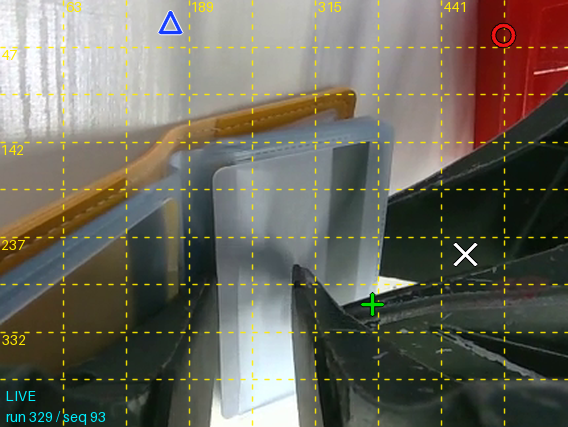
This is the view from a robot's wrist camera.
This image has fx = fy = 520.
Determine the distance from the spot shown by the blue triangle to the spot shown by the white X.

12.1cm

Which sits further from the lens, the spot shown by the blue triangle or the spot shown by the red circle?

The spot shown by the red circle

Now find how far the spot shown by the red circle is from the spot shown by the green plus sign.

12.9cm

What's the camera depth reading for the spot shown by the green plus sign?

14.2cm

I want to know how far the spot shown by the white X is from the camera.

17.8cm

